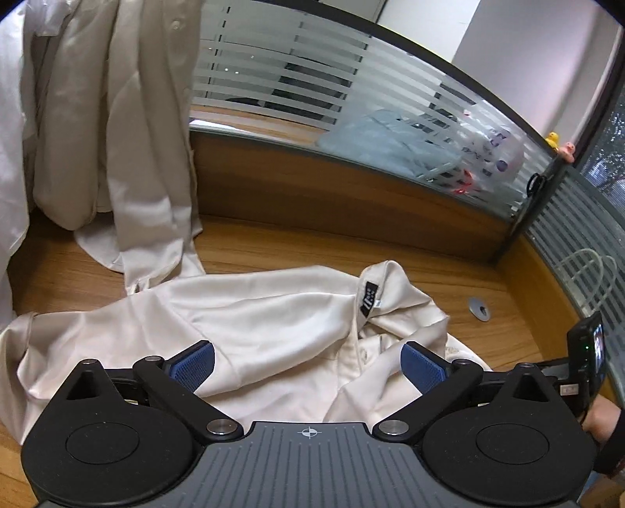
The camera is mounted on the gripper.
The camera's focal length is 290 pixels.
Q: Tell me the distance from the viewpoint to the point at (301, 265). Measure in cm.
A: 39.4cm
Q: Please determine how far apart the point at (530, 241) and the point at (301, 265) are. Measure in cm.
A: 50.0cm
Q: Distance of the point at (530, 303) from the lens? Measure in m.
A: 0.486m
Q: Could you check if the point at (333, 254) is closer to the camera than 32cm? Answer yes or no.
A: no
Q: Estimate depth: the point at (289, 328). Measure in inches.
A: 11.6in
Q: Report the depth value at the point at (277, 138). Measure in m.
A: 0.353m
